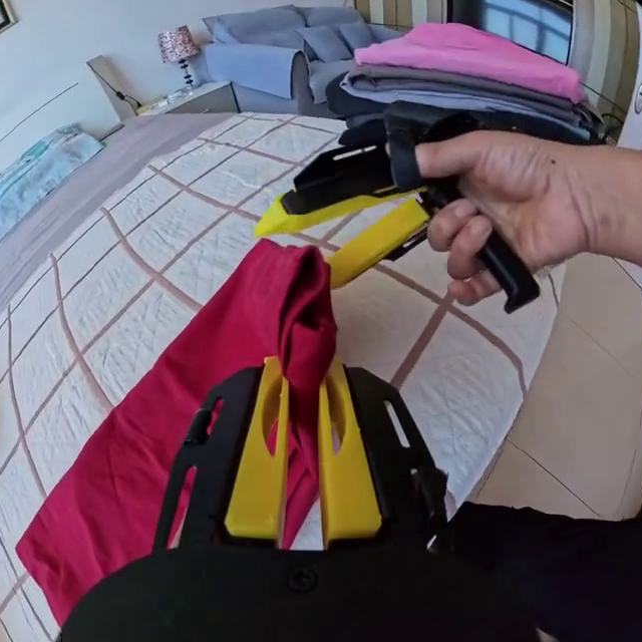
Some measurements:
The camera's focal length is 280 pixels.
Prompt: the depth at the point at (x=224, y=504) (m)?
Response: 0.059 meters

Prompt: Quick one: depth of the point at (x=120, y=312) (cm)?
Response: 31.3 centimeters

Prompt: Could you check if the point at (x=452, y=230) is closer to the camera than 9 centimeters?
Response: no

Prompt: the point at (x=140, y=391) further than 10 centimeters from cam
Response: yes

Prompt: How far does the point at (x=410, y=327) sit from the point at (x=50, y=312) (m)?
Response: 0.553 meters

